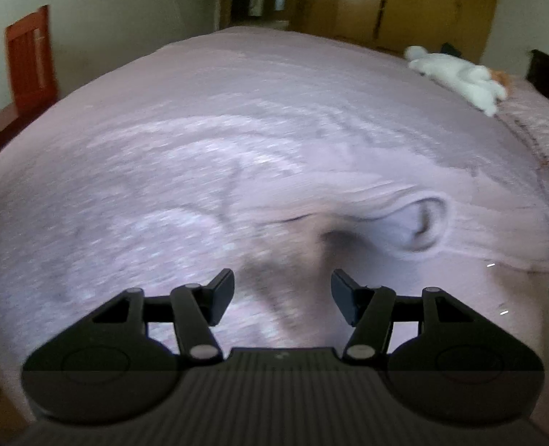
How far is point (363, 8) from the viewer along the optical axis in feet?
6.01

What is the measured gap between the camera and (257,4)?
8.042 feet

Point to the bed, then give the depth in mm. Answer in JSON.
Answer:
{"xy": [279, 88], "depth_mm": 516}

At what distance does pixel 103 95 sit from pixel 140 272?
0.48 meters

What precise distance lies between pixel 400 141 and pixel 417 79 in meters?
0.68

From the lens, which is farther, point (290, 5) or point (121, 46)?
point (290, 5)

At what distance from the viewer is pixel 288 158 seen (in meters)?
0.34

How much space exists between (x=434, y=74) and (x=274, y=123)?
1.00 meters

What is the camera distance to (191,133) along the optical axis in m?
0.36

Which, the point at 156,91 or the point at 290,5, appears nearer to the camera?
the point at 156,91

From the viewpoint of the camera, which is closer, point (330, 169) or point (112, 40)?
point (330, 169)

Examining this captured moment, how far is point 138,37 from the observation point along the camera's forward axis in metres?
1.55

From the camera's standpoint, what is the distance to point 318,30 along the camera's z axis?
2226mm

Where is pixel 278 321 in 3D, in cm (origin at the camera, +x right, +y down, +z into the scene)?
(0.3, 7.6, 19.9)

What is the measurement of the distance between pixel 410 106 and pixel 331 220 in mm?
505

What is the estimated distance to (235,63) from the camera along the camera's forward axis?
62.3cm

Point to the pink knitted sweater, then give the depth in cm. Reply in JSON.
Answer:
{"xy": [405, 225], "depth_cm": 27.5}

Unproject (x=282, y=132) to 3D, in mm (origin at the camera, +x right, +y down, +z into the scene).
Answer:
(12, -134, 383)

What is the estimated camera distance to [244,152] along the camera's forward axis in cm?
34.1
